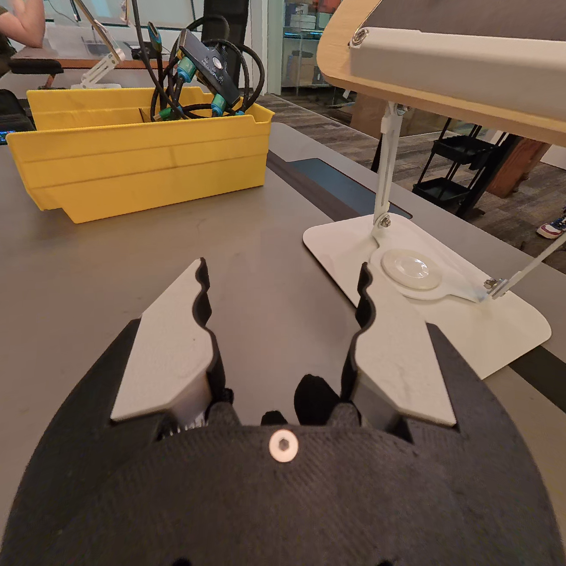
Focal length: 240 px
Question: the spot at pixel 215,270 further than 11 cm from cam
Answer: yes

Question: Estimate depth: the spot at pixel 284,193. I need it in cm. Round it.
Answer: That's 38 cm.

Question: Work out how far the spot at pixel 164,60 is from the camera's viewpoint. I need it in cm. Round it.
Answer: Somewhere near 134 cm.

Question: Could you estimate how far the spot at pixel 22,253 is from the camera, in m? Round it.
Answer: It's about 0.25 m away.

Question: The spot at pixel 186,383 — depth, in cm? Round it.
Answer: I'd say 7 cm.

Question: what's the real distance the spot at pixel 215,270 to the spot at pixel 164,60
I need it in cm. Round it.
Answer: Straight line: 176 cm.

